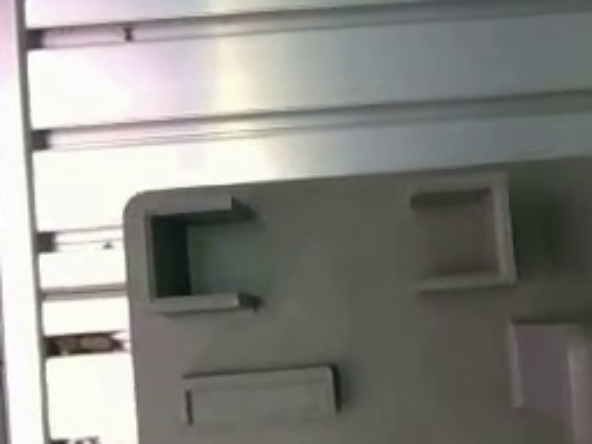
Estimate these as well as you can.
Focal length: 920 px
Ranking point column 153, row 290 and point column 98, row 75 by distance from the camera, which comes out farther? Point column 98, row 75.
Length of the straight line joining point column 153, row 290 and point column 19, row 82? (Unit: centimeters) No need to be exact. 11 centimetres.
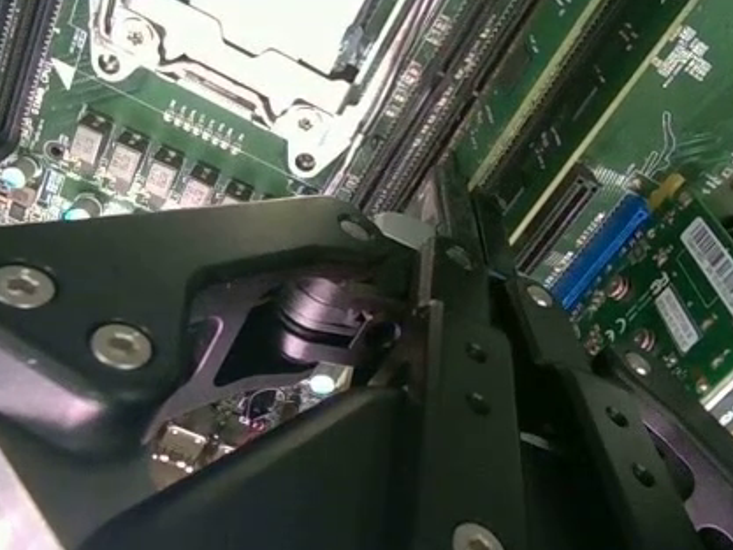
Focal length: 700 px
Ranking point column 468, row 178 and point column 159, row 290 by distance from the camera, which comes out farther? Point column 468, row 178.
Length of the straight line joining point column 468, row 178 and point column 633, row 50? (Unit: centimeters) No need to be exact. 5 centimetres.
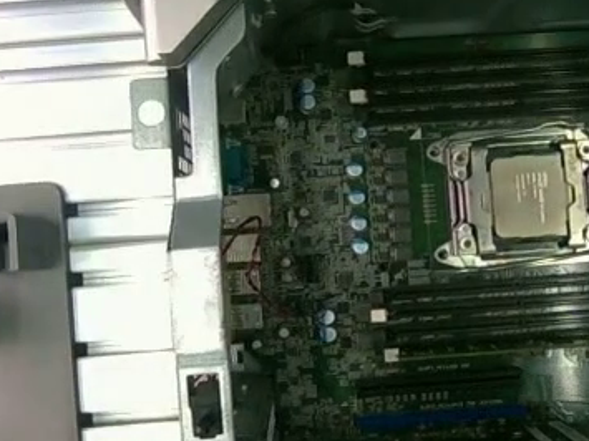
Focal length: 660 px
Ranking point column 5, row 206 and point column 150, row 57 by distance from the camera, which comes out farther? Point column 5, row 206.
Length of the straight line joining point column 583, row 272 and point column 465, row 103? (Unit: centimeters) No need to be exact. 11 centimetres.
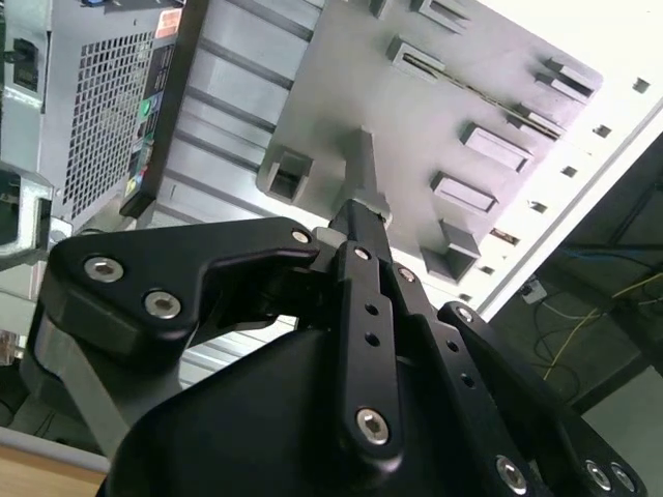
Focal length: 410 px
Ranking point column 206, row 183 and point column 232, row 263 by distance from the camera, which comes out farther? Point column 206, row 183.
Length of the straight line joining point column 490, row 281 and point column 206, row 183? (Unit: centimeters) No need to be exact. 30 centimetres.
